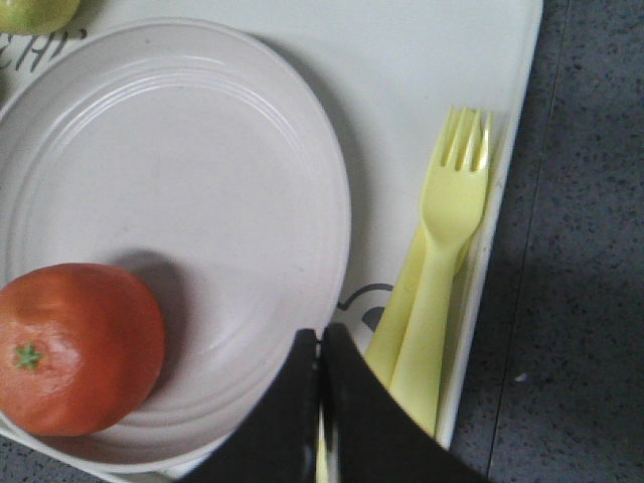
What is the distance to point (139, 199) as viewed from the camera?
0.804ft

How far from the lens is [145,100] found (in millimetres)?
255

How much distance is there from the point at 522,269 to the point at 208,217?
0.457 ft

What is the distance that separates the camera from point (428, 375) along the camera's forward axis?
0.187 meters

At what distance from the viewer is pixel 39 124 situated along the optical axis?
269 millimetres

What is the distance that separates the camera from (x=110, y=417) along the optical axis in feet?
0.631

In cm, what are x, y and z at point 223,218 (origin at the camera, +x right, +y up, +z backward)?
(-4.4, 0.5, -23.1)

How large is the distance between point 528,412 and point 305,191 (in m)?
0.126

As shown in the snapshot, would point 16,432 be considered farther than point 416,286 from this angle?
Yes

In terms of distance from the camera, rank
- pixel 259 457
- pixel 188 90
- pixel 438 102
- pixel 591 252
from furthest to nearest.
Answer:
pixel 188 90
pixel 438 102
pixel 591 252
pixel 259 457

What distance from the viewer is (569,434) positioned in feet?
0.604

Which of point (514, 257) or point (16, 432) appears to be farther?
point (16, 432)

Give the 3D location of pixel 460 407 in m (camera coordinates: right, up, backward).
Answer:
(0.055, -0.069, -0.195)

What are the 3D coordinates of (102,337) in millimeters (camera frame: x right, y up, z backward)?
(-79, -39, -181)

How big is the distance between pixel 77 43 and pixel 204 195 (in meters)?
0.112

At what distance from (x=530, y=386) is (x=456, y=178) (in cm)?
8.4

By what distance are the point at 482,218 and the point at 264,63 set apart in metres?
0.126

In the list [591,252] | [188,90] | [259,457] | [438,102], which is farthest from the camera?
[188,90]

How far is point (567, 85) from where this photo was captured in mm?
206

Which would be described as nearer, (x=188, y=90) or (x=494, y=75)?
(x=494, y=75)

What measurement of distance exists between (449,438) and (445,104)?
134mm

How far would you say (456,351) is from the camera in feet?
0.610

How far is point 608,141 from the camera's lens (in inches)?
7.82
